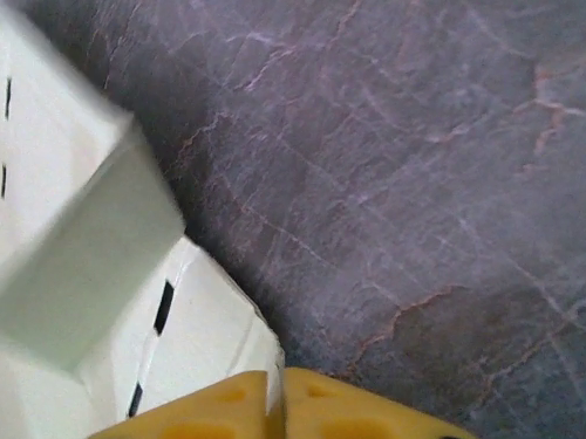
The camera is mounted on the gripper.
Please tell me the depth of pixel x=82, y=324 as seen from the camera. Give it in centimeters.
14.8 centimeters
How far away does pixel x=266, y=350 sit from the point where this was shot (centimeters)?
11.1 centimeters
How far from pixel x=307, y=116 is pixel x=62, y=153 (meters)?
0.119 meters
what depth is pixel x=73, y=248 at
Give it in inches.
5.0 inches
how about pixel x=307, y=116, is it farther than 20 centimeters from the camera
no
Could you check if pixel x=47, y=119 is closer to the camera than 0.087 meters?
no
